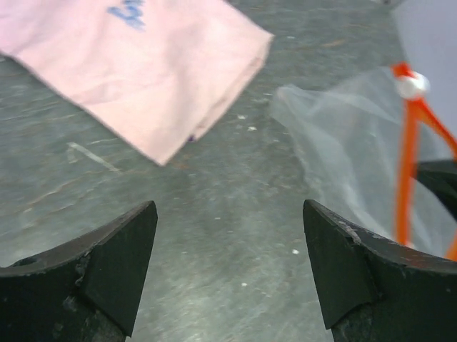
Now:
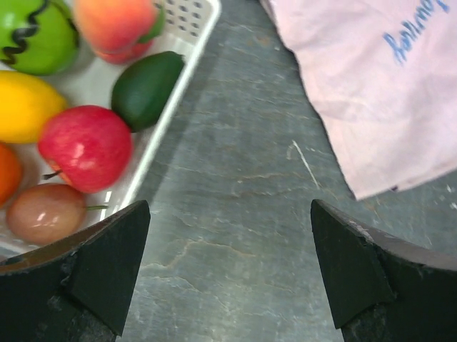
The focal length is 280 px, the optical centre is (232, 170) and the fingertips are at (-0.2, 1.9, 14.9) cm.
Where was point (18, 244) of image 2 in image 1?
out of view
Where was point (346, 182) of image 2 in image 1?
[144, 155]
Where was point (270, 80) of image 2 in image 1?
[9, 94]
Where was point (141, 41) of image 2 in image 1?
out of view
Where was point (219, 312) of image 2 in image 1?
out of view
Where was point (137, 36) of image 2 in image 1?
out of view
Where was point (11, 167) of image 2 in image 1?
out of view
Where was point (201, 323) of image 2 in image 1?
out of view
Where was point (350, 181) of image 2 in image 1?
[148, 152]
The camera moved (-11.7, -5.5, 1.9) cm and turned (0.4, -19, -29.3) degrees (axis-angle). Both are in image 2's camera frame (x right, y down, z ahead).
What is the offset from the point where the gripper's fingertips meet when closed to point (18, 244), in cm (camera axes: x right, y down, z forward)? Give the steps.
In image 1: out of view, so can't triangulate
Estimated depth ≈ 26.9 cm
Right of the camera ≈ -21.0 cm
Down from the camera ≈ 7.2 cm
From the fingertips = (right, down, depth) - fingertips = (-21.0, 7.2, 26.9) - (-0.2, 1.9, 14.9) = (-20.8, 5.3, 12.0) cm
Is that point where the fingertips would close? no
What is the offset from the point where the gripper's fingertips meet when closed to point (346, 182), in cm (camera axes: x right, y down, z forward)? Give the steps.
In image 1: (144, 155)
Lens distortion: small
With the camera's turn undone = (144, 155) rotated by (-0.4, 19, 29.3) degrees = (253, 141)
Shift in x = 253 - 346 = -93 px
Pixels from centre = 253 - 232 = 21 px
Depth = (focal length * move right - pixels from centre * move ahead) / shift = (280 * (-11.7) - 21 * 1.9) / (-93) = (-3276 - 39.9) / (-93) = -3315.9 / (-93) = 35.7 cm
Right of the camera = (x - centre x) * depth / focal length = (346 - 232) * 35.7 / 280 = 14.5 cm
Down from the camera = (y - centre y) * depth / focal length = (182 - 170) * 35.7 / 280 = 1.5 cm
From the fingertips = (right, down, depth) - fingertips = (14.5, 1.5, 35.7) - (-0.2, 1.9, 14.9) = (14.7, -0.4, 20.8) cm
Is that point where the fingertips would close? no
